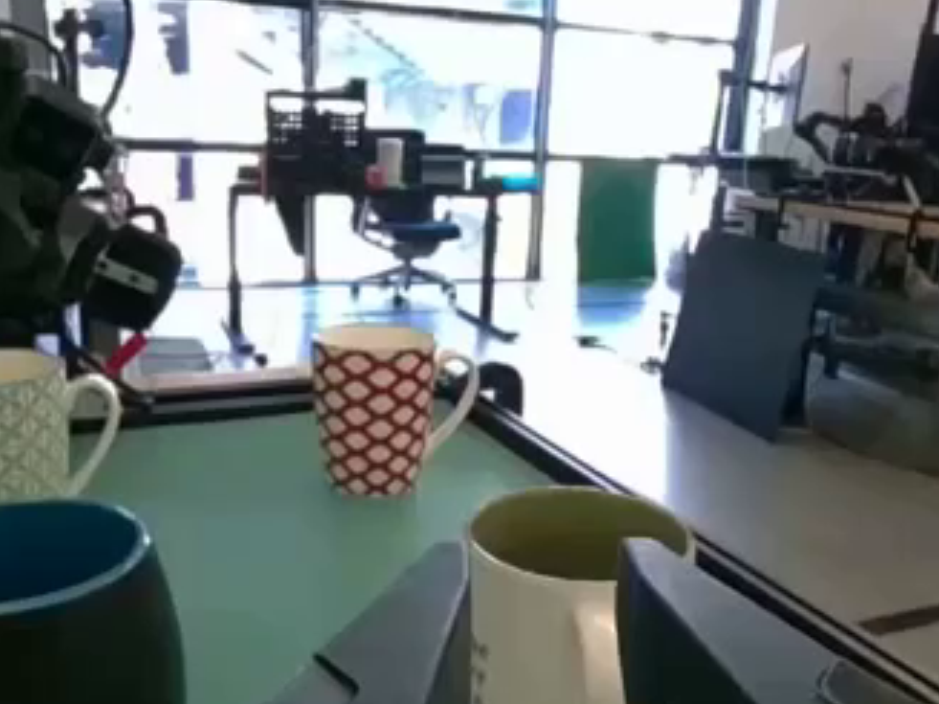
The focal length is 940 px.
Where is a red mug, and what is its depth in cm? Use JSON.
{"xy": [380, 363], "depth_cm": 59.5}
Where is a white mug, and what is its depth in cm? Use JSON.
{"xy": [547, 535], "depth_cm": 41.3}
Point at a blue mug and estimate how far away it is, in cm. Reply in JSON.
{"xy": [10, 665], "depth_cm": 25.3}
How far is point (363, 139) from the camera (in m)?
3.432
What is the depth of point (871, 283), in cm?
336.7
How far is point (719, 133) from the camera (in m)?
4.788
